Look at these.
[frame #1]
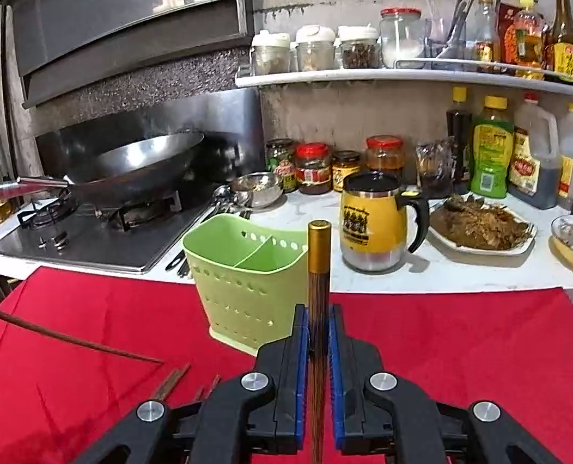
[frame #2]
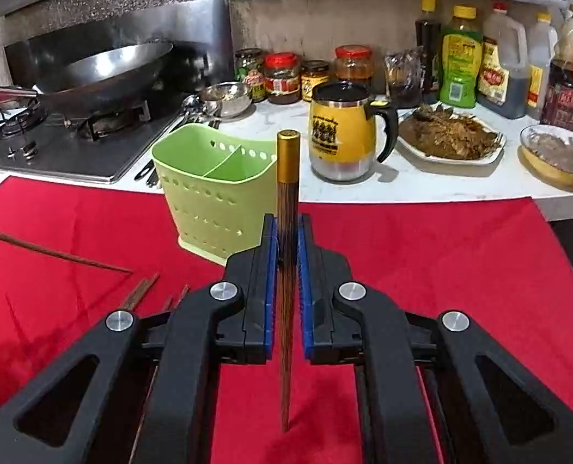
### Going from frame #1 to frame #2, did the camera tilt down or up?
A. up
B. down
B

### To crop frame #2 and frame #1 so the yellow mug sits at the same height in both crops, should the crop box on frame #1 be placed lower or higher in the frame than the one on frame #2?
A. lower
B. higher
A

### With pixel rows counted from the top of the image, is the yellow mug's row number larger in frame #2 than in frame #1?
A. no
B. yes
A

